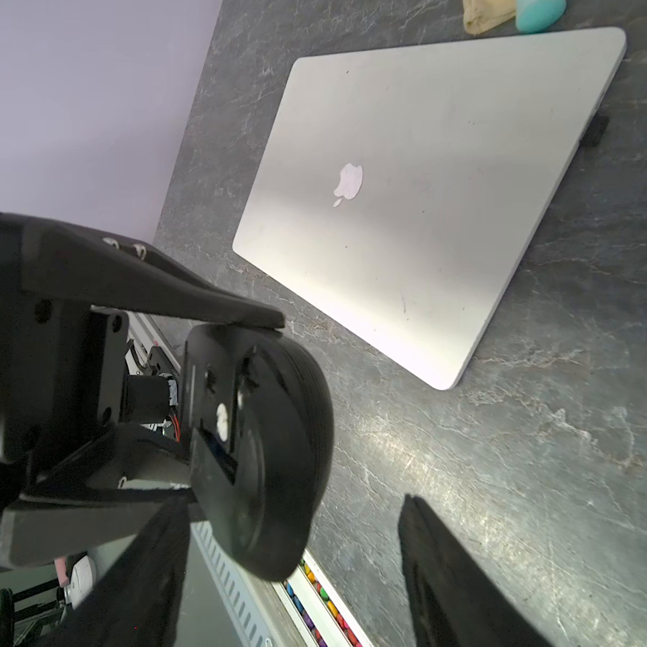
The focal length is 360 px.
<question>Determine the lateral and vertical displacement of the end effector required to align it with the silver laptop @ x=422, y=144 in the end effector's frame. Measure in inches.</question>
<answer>Move the gripper 3.8 in to the right and 2.9 in up.</answer>
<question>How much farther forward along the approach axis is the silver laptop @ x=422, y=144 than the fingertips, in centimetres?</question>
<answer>Still 23.3 cm.</answer>
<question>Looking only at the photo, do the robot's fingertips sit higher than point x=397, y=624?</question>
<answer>Yes.</answer>
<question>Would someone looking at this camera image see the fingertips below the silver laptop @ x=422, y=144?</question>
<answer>Yes.</answer>
